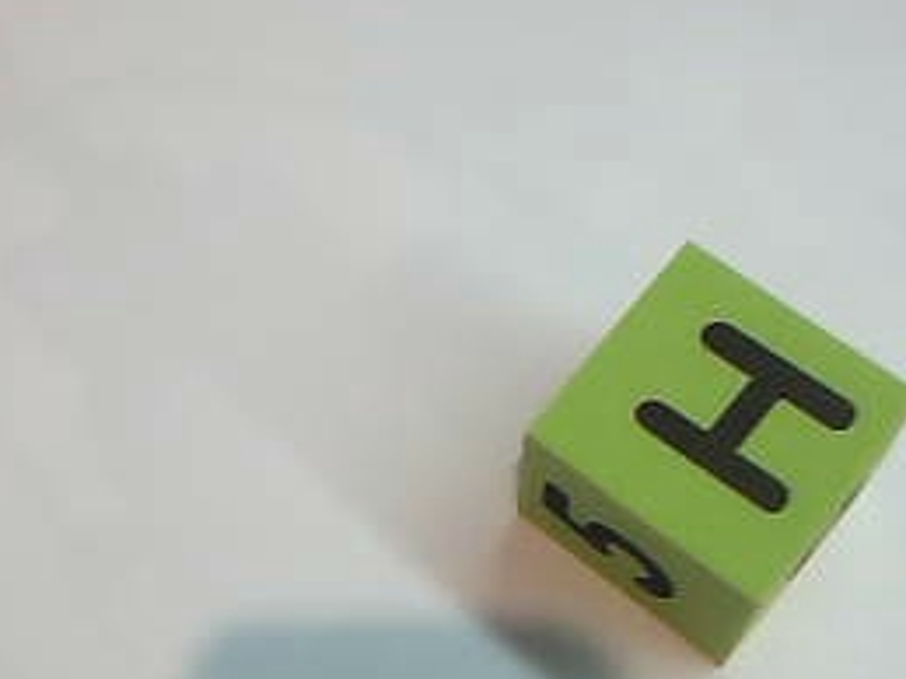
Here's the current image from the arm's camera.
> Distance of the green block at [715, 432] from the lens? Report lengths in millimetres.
I'd estimate 289 mm.
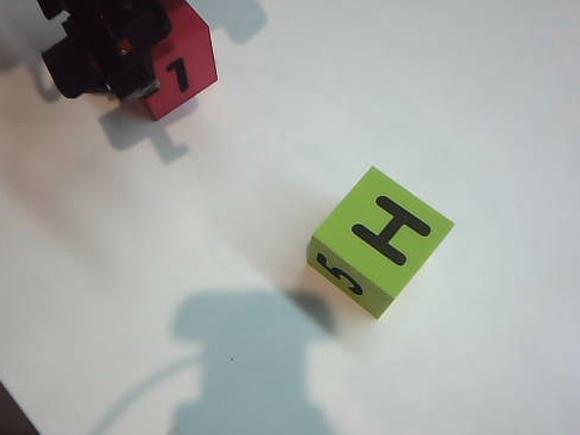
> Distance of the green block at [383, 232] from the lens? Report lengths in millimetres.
I'd estimate 274 mm.
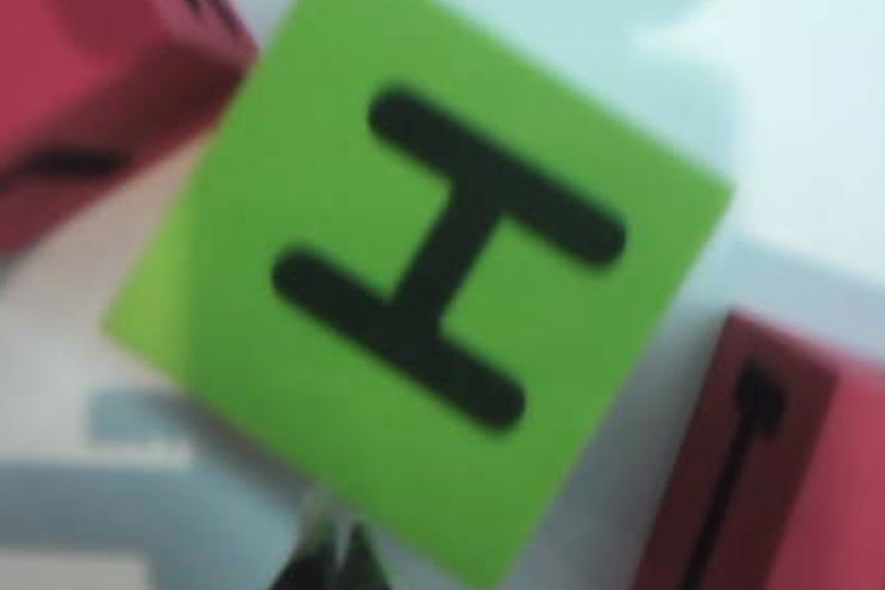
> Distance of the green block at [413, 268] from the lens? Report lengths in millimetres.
I'd estimate 105 mm.
